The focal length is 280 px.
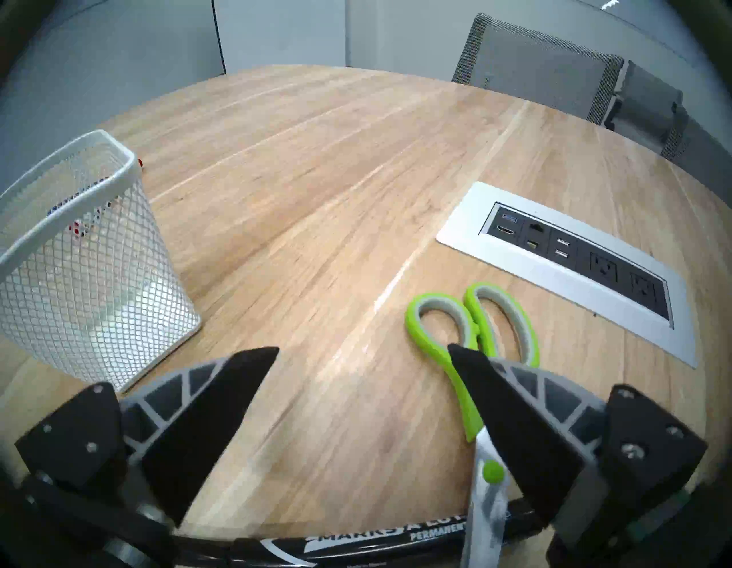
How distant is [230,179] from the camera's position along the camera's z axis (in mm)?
292

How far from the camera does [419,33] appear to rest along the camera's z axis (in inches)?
75.94

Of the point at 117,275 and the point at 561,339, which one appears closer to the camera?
the point at 117,275

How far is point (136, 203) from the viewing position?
0.319ft

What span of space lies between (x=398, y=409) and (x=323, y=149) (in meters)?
0.312

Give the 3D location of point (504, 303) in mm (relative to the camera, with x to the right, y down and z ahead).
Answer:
(94, 17, 177)

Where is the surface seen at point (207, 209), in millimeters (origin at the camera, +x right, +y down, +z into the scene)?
(-149, -65, 255)

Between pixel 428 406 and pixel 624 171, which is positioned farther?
pixel 624 171

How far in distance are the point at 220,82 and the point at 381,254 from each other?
0.728 m

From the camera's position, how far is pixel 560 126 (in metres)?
0.469

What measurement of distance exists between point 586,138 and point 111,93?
214.7 cm

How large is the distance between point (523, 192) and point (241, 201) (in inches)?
11.65

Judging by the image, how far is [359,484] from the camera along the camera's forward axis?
0.118 m

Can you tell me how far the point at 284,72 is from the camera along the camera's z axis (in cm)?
66.9

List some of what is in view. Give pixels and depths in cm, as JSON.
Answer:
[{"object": "thick black marker", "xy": [356, 545], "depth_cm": 8.9}]

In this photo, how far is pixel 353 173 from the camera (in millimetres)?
302

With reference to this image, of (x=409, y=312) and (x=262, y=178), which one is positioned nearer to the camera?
(x=409, y=312)

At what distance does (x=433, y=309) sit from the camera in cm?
18.4
